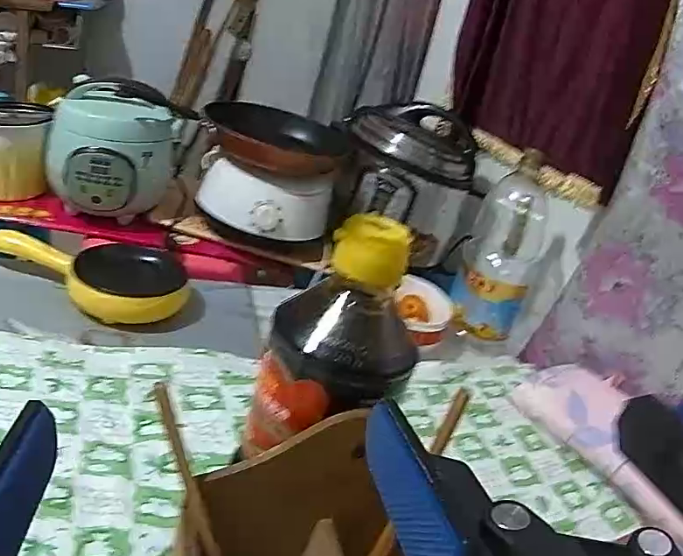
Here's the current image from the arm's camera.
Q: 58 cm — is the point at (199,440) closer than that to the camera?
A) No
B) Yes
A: B
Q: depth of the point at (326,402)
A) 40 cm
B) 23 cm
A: B
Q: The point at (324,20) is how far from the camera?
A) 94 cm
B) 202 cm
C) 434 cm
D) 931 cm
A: B
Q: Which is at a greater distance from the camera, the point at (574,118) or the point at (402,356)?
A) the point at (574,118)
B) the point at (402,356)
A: A
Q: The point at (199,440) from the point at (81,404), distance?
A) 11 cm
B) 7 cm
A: A
